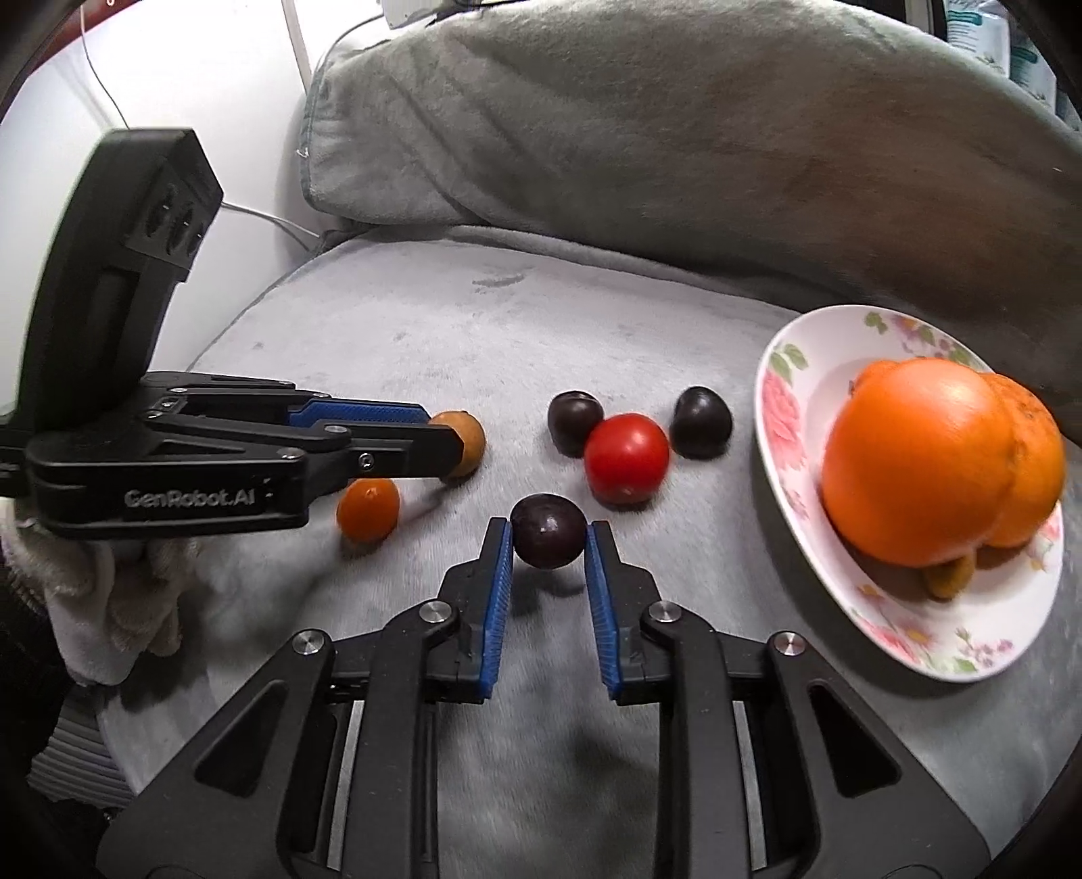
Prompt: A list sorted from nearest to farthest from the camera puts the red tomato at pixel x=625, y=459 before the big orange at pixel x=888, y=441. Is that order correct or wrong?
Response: Wrong.

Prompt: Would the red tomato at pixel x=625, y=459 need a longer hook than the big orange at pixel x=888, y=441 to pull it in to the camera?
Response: Yes.

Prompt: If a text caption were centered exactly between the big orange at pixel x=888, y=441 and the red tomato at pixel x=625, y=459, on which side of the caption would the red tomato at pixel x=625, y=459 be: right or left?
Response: Left.

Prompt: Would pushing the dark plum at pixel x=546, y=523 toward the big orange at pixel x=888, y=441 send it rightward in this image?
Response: Yes.

